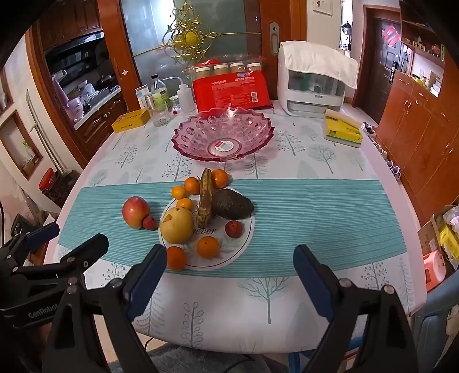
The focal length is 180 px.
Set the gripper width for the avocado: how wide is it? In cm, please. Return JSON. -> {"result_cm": 5.4}
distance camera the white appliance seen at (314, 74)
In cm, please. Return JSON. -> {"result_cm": 44.6}
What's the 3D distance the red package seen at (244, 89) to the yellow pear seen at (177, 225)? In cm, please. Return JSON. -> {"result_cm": 54.5}
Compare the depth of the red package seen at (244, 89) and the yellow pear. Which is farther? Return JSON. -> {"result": "red package"}
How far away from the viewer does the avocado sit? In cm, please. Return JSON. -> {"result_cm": 32.7}
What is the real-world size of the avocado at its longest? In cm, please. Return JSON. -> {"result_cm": 8.0}
